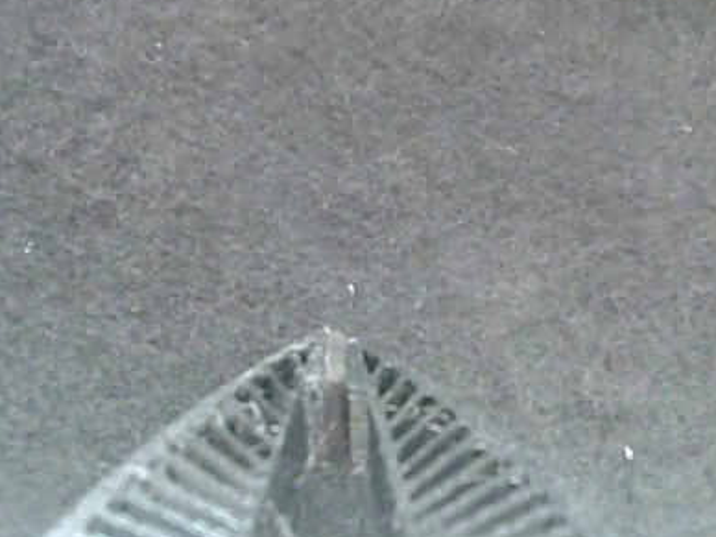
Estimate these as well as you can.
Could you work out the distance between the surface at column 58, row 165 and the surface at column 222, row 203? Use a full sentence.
The vector from the surface at column 58, row 165 to the surface at column 222, row 203 has a length of 3.5 cm.
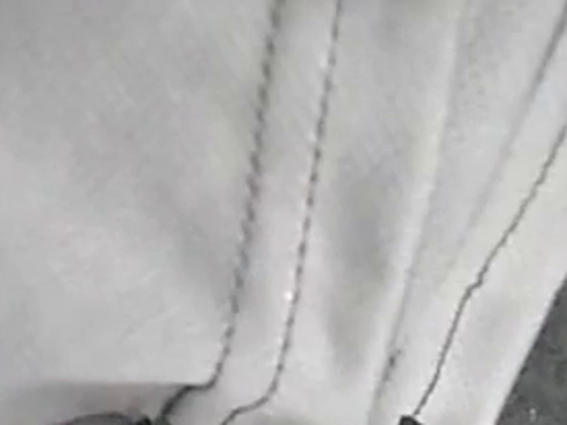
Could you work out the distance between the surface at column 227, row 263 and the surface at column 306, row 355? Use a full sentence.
The vector from the surface at column 227, row 263 to the surface at column 306, row 355 has a length of 1.9 cm.
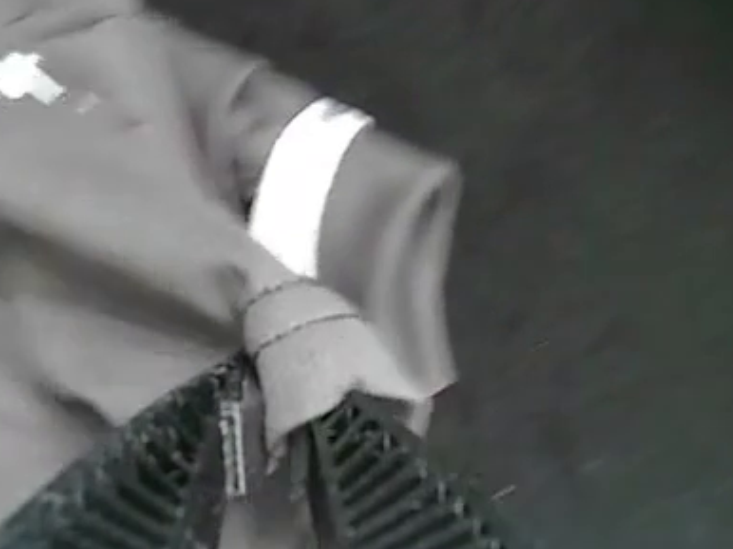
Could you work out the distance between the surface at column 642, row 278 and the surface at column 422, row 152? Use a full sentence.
The vector from the surface at column 642, row 278 to the surface at column 422, row 152 has a length of 6.0 cm.
